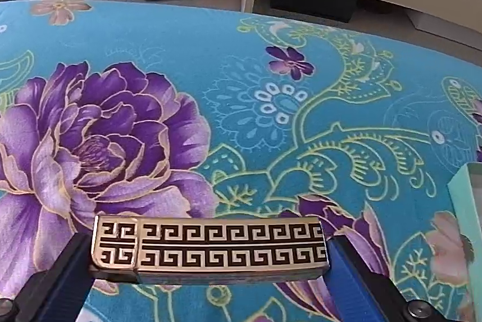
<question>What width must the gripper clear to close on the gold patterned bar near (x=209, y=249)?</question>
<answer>2.2 cm</answer>
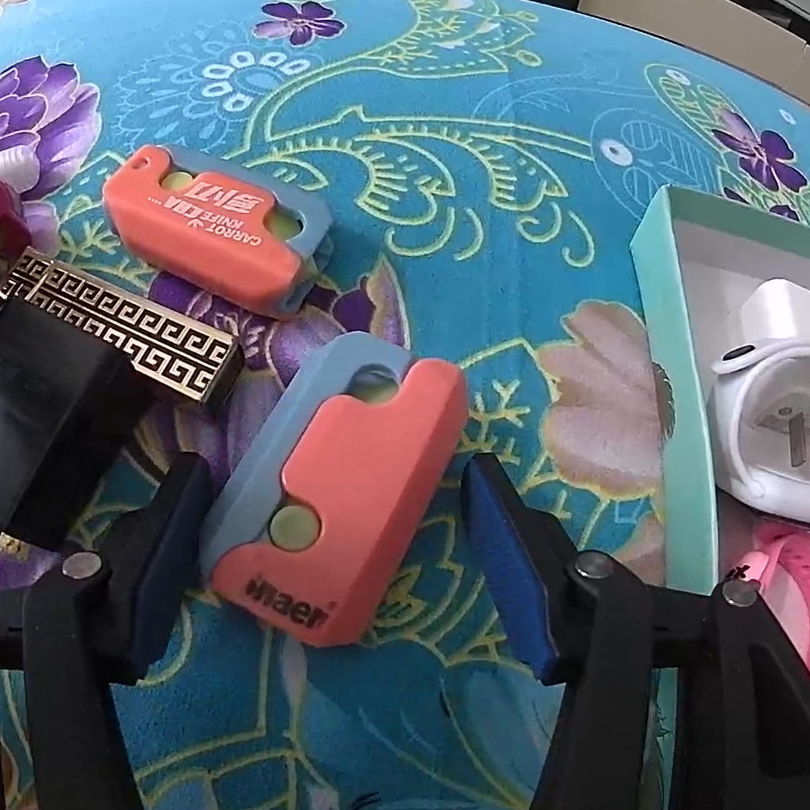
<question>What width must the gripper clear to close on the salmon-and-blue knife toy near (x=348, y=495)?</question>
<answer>3.8 cm</answer>
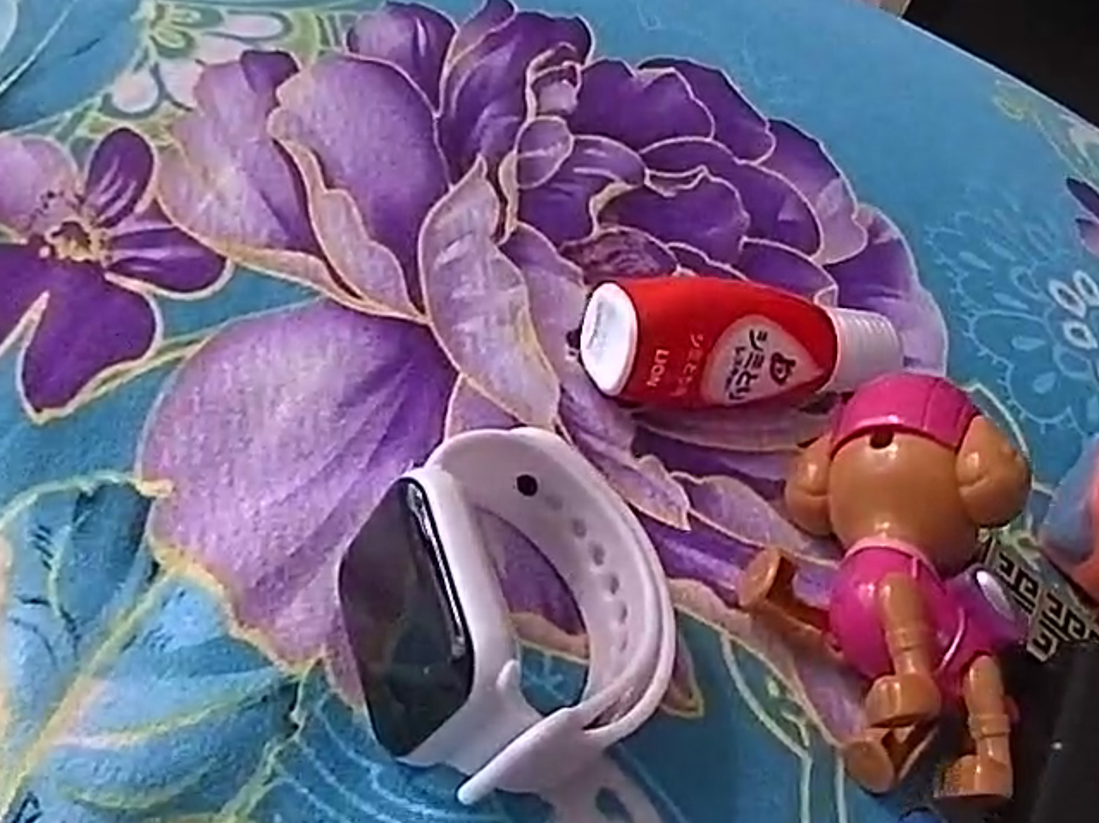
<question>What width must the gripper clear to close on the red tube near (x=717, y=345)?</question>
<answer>2.6 cm</answer>
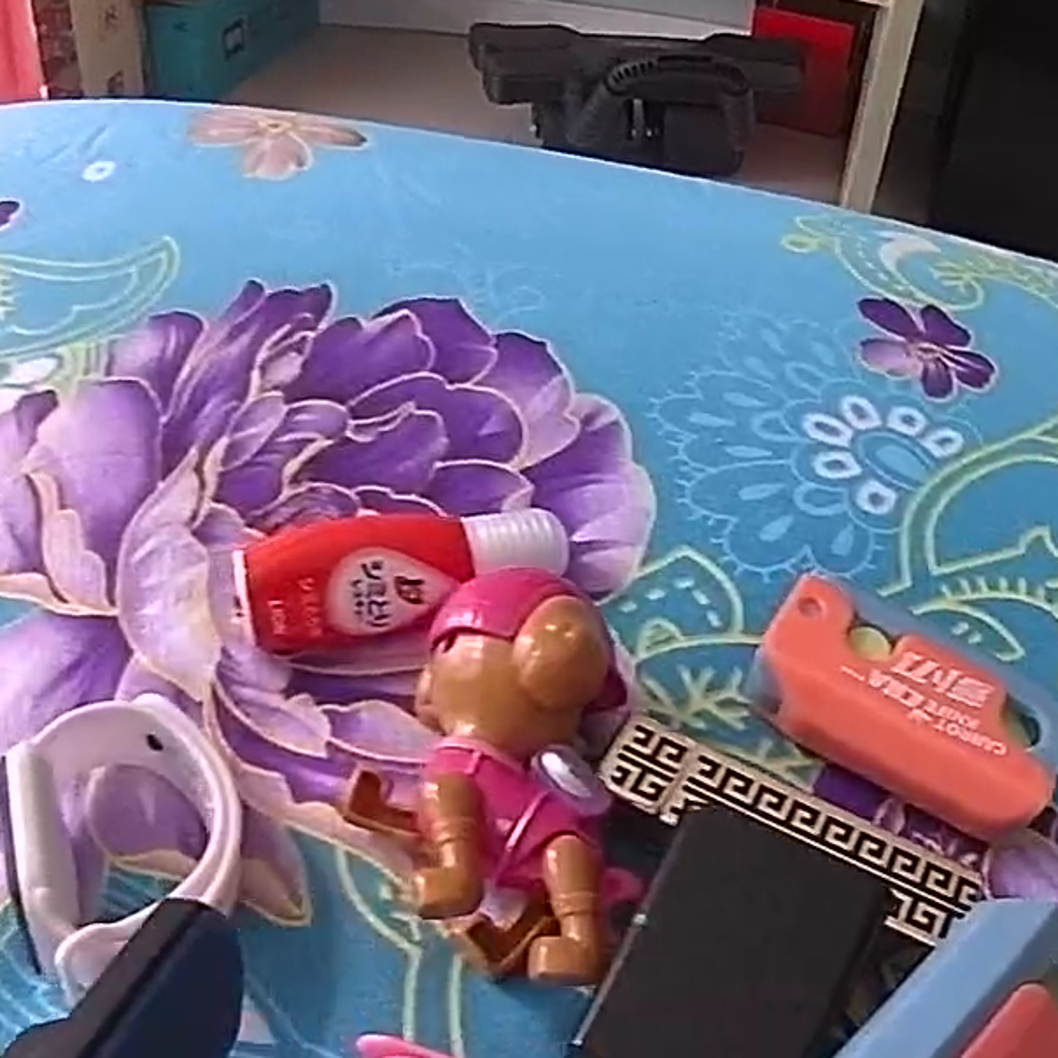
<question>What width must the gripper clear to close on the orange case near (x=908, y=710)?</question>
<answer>3.4 cm</answer>
